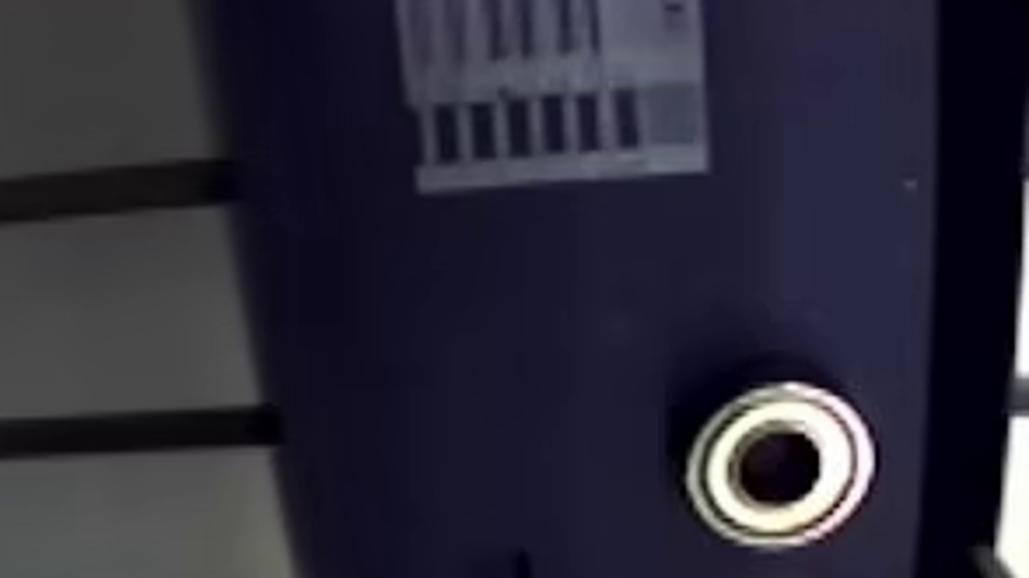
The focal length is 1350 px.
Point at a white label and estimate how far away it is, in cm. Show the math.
Pixel: (551, 82)
Edges: (405, 91), (705, 68)
Apparent span = √((705 − 405)² + (91 − 68)²) = 301 px
Actual span ≈ 5.1 cm
Distance = focal length × actual span / apparent span = 1350 × 5.1 / 301 = 22.9 cm
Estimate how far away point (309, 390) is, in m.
0.24
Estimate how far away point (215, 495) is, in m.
0.27
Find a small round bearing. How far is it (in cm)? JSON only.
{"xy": [778, 460], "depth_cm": 25.2}
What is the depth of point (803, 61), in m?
0.22
